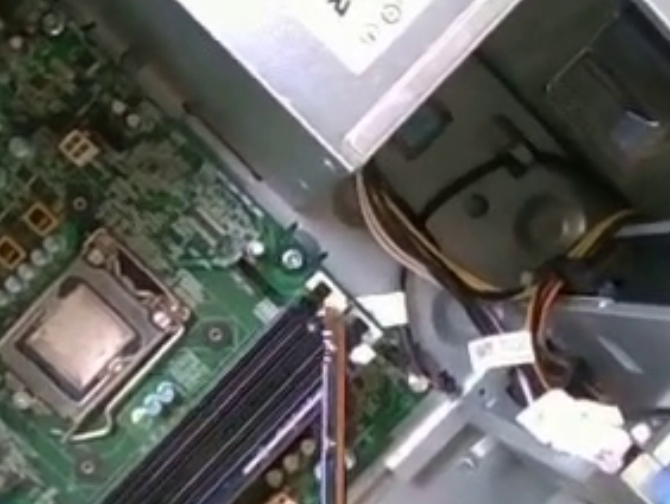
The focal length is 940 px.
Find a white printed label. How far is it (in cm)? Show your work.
Position in the image: (502, 350)
Edge pixels: (471, 356), (530, 346)
Apparent size = √((530 − 471)² + (356 − 346)²) = 60 px
True size ≈ 2.2 cm
Depth = focal length × true size ÷ apparent size = 940 × 2.2 ÷ 60 = 34.5 cm
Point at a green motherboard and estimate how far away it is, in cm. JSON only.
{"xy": [27, 286], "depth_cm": 37.5}
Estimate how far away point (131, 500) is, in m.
0.379
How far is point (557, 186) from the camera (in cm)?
39.4
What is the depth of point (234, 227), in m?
0.378
